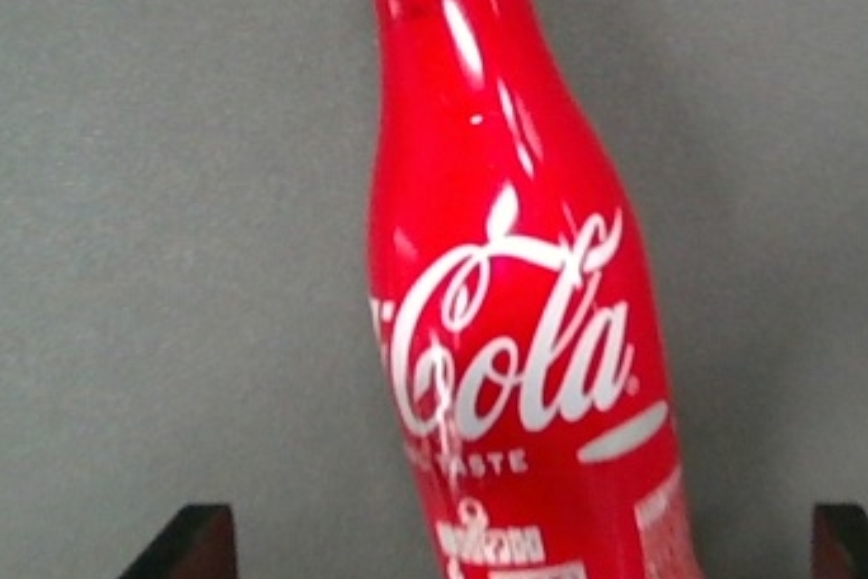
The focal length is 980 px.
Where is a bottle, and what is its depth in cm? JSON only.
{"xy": [516, 323], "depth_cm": 15.5}
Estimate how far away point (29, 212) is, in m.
0.208
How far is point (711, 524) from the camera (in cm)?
21.0
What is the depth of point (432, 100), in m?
0.160
